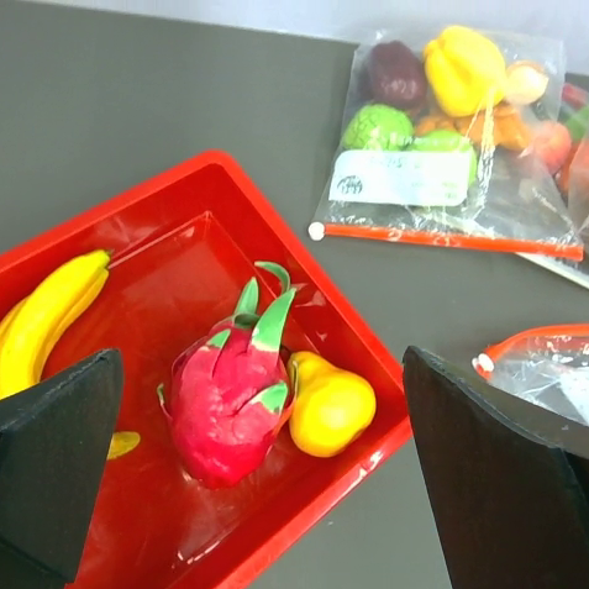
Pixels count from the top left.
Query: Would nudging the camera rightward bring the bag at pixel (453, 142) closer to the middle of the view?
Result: yes
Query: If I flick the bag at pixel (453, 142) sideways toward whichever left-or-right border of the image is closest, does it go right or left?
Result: right
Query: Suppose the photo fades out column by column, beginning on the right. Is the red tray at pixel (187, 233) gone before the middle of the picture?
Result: no
